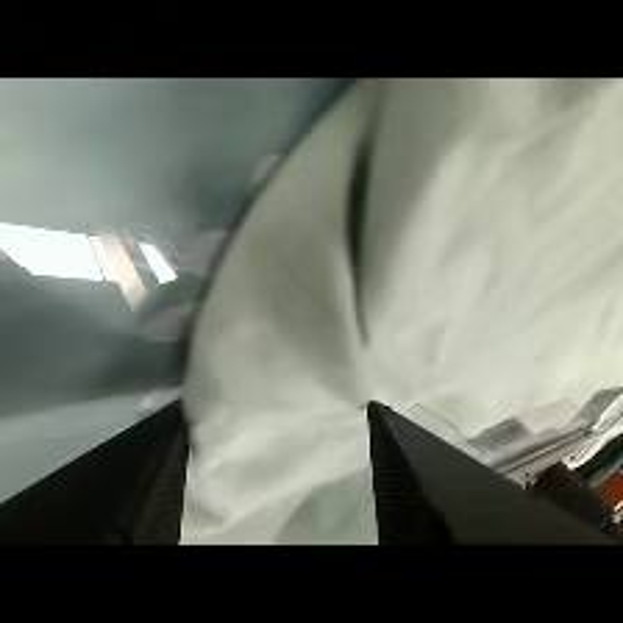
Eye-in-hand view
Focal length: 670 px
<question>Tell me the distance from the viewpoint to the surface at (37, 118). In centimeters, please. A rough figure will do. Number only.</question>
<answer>10</answer>
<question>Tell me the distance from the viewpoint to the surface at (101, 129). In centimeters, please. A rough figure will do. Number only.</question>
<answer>11</answer>
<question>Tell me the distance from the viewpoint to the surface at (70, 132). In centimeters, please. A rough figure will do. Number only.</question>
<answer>11</answer>
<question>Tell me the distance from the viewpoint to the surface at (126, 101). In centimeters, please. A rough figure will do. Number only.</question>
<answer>11</answer>
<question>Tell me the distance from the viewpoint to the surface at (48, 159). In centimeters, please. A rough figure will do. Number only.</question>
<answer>11</answer>
